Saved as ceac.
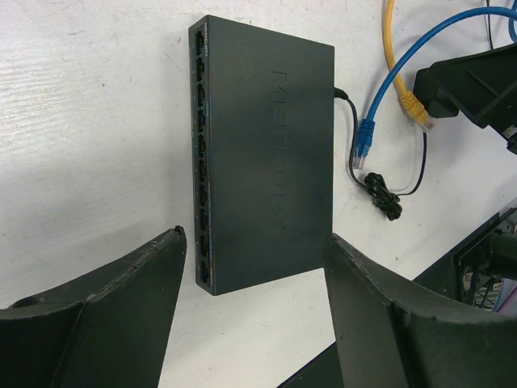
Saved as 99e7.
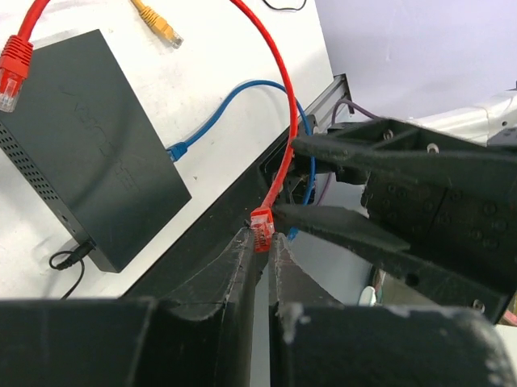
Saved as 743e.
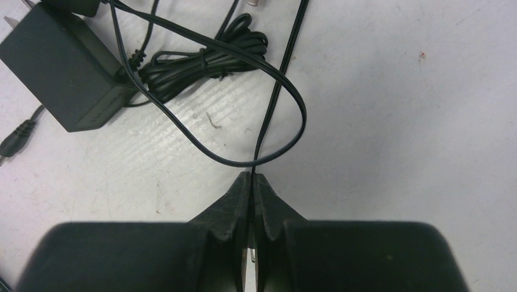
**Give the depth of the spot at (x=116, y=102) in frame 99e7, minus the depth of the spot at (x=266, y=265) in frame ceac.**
5.0 cm

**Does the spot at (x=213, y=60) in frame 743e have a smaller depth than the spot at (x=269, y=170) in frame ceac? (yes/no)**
yes

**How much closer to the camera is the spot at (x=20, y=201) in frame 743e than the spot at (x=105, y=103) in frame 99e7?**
10.3 cm

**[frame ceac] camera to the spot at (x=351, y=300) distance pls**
~9.8 cm

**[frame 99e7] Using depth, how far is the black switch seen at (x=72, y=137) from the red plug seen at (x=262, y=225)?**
~17.1 cm

